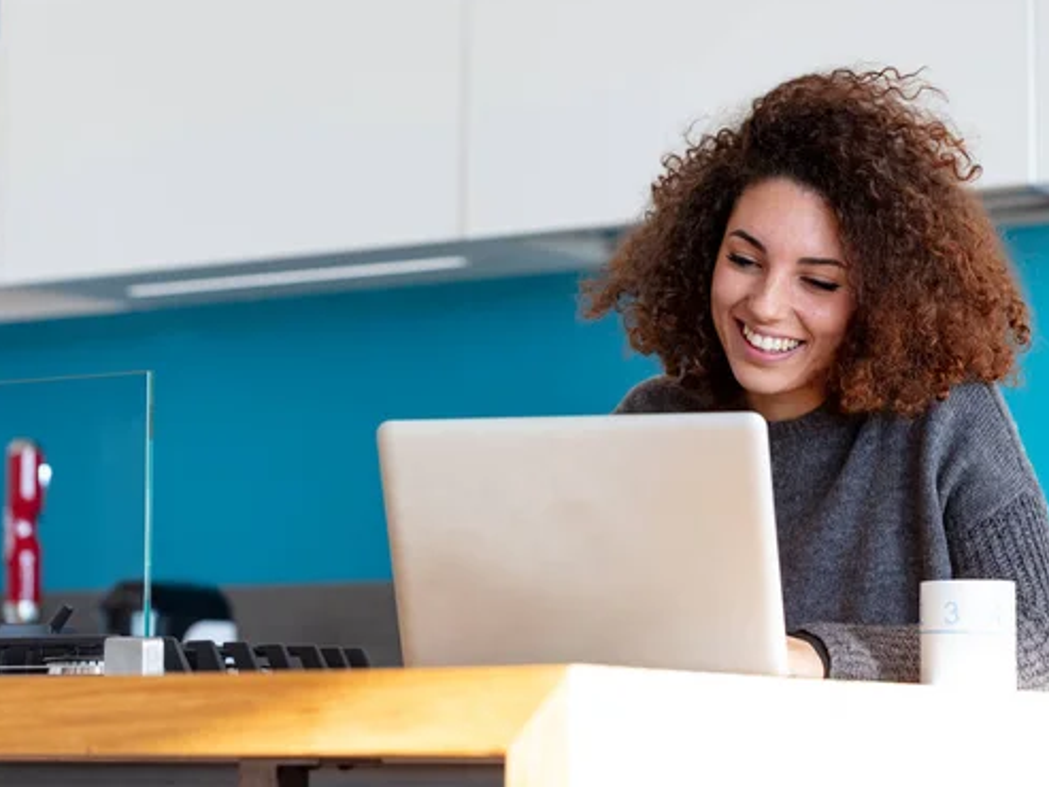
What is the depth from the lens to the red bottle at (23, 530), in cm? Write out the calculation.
Edges: (30, 439), (21, 625)
Actual size across the view ~ 19.2 cm
Apparent size = sqrt((30 - 21)**2 + (625 - 439)**2) = 186 px
Focal length ~ 2270 px
Depth = focal length * actual size / apparent size = 2270 * 19.2 / 186 = 234.3 cm
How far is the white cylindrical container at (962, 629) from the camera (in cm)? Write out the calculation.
Edges: (968, 579), (968, 689)
Actual size across the view ~ 8.3 cm
Apparent size = 689 - 579 = 110 px
Depth = focal length * actual size / apparent size = 2270 * 8.3 / 110 = 171.3 cm
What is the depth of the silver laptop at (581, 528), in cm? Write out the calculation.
Edges: (388, 543), (779, 546)
Actual size across the view ~ 28.1 cm
Apparent size = sqrt((779 - 388)**2 + (546 - 543)**2) = 391 px
Depth = focal length * actual size / apparent size = 2270 * 28.1 / 391 = 163.1 cm
